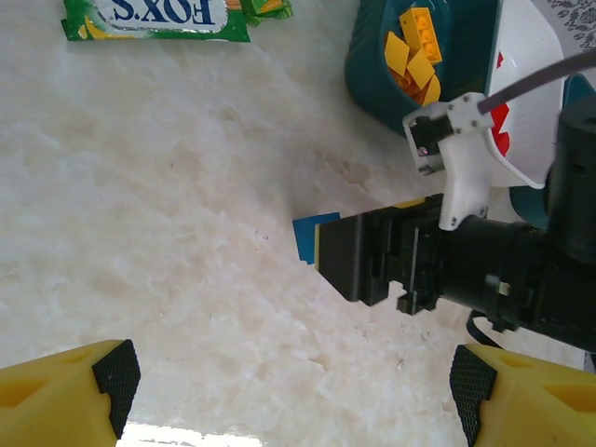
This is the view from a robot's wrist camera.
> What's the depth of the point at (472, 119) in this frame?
about 203 millimeters
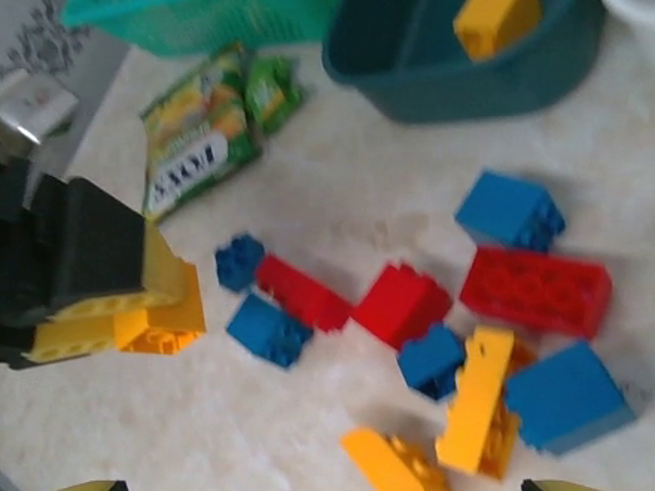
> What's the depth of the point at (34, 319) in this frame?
about 227 millimeters
